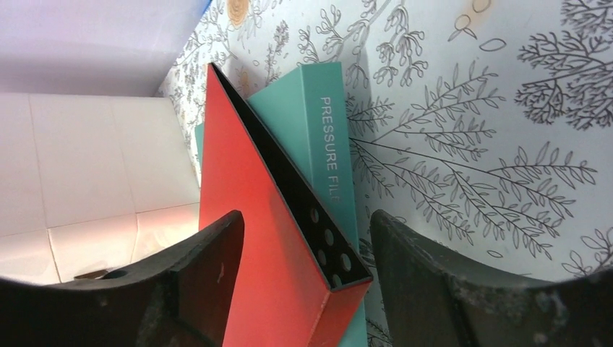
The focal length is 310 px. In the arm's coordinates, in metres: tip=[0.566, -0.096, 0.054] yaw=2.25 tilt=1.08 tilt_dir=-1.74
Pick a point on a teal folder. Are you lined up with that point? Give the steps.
Teal folder: pixel (325, 123)
Going straight down, the gripper lands at: (307, 215)
Error right in the picture ~ -0.005 m (as if seen from straight overhead; perspective puts the point's pixel right of the landing spot)
Error up in the picture ~ 0.043 m
Picture right, in the arm's axes = (cos(yaw), sin(yaw)) = (cos(2.25), sin(2.25)) = (-0.628, 0.778)
Picture up, in the arm's axes = (-sin(yaw), cos(yaw)) = (-0.778, -0.628)
Move = error right * picture right + error up * picture up = -0.005 * (-0.628, 0.778) + 0.043 * (-0.778, -0.628) = (-0.030, -0.031) m
Target = tip + move = (0.566, -0.096) + (-0.030, -0.031) = (0.536, -0.127) m
Distance to move = sqrt((-0.030)**2 + (-0.031)**2) = 0.043 m
Lined up (within 0.02 m)? 0.043 >= 0.02, so no
